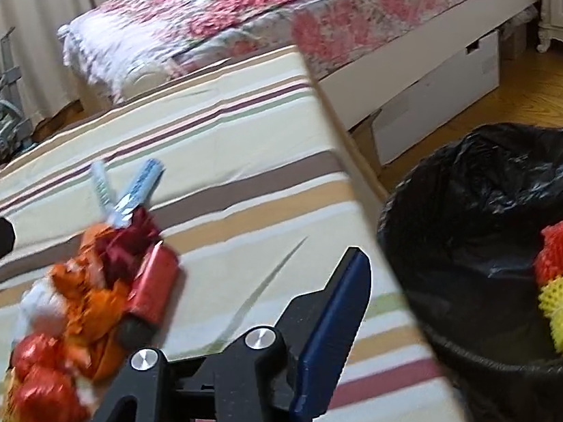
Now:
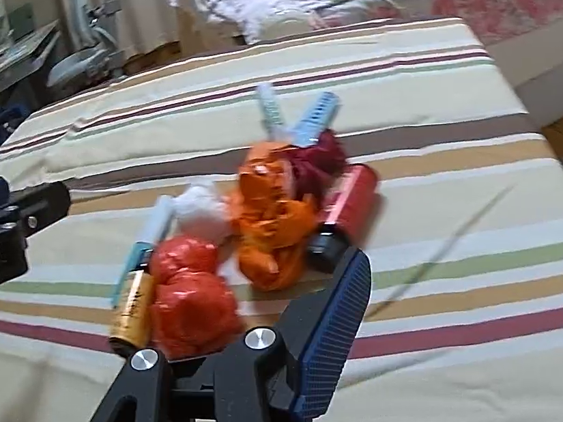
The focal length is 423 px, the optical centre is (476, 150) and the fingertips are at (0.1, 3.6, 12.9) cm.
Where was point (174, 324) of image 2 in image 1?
[30, 420]
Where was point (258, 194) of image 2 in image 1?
[70, 290]
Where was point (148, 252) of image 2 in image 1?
[13, 353]
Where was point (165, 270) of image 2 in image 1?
[21, 370]
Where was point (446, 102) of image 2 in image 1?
[256, 150]
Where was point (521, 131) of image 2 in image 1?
[322, 173]
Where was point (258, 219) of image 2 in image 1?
[74, 314]
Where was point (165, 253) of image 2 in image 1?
[20, 353]
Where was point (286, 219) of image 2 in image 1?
[89, 314]
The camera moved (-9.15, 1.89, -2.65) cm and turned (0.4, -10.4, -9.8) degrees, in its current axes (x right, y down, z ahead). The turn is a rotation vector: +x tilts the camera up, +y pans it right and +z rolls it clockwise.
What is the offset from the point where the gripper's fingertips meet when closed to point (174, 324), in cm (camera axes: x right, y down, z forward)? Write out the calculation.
In image 1: (30, 420)
Lens distortion: too large to triangulate
Depth by eye ≈ 14.7 cm
Right of the camera ≈ -14.1 cm
Down from the camera ≈ 8.1 cm
Offset = (right, down, depth) - fingertips = (-14.1, 8.1, 14.7) - (0.1, 3.6, 12.9) = (-14.2, 4.5, 1.8) cm
Would the fingertips close on that exact spot? no
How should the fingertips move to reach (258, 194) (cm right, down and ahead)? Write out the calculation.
In image 1: (70, 290)
Lens distortion: too large to triangulate
Depth by eye ≈ 20.7 cm
Right of the camera ≈ -11.8 cm
Down from the camera ≈ 2.4 cm
Offset = (right, down, depth) - fingertips = (-11.8, 2.4, 20.7) - (0.1, 3.6, 12.9) = (-11.9, -1.2, 7.8) cm
Would the fingertips close on that exact spot? no
